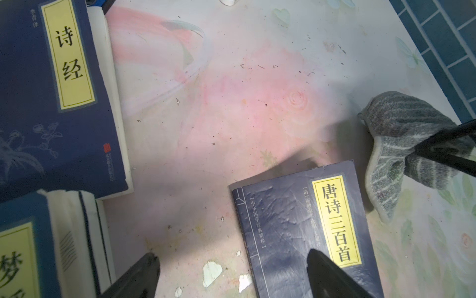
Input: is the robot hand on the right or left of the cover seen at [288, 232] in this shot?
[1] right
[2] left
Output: 2
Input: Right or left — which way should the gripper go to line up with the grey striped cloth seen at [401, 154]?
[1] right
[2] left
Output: 1
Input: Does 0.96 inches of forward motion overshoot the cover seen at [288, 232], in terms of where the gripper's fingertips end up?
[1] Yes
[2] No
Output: 2
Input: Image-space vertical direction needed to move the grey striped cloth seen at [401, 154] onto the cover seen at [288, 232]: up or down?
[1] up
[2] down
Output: 2
